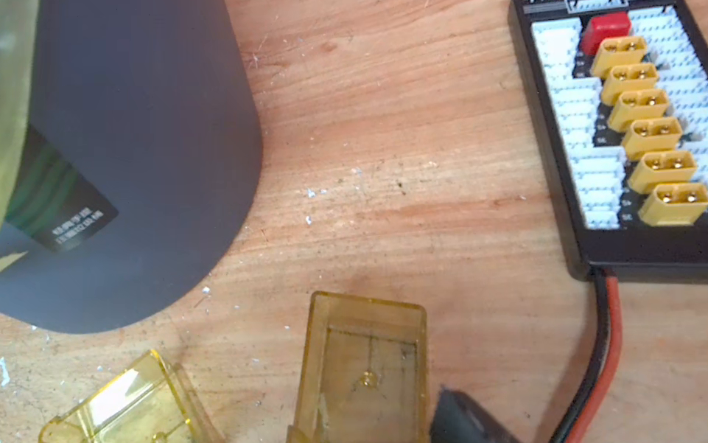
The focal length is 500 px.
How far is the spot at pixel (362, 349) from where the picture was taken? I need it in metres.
0.236 metres or so.
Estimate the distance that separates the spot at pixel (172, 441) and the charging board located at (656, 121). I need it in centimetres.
About 23.9 centimetres apart.
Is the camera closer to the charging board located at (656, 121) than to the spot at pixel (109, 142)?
No.
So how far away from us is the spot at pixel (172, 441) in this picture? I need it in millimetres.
Close to 224 millimetres.
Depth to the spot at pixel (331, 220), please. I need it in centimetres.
Its depth is about 26.1 centimetres.
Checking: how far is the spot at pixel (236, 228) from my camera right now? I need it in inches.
Close to 10.0 inches.
